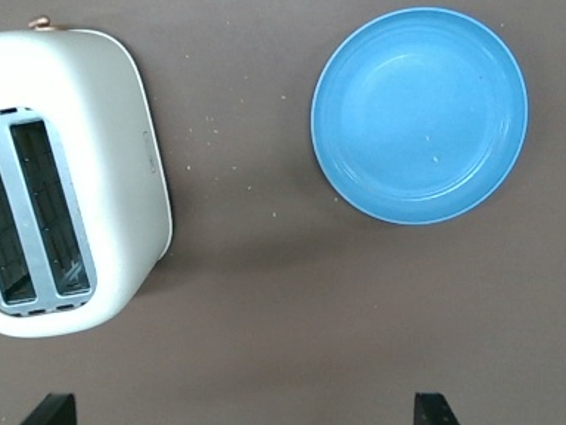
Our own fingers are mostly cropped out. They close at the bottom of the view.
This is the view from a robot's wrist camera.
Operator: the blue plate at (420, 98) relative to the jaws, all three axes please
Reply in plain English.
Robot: 139 mm right, 114 mm up and 384 mm forward, relative to the hand.
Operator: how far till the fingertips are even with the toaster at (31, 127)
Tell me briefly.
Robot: Looks like 264 mm.
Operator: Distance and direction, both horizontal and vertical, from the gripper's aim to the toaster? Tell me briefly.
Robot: Roughly 176 mm left and 85 mm up.
